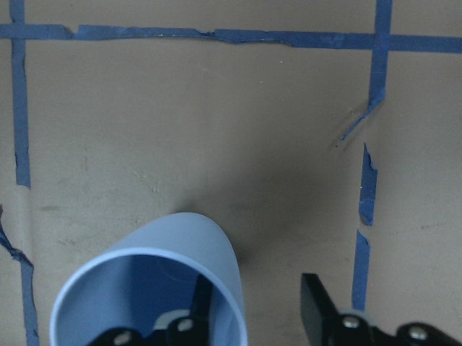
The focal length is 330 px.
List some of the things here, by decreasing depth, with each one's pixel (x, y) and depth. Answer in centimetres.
blue tape: [27, 268], 24.0 cm
blue tape: [362, 259], 22.8 cm
blue tape: [367, 201], 22.2 cm
blue tape: [19, 17], 21.6 cm
blue tape: [377, 89], 21.2 cm
blue tape: [330, 40], 20.9 cm
blue tape: [411, 43], 20.8 cm

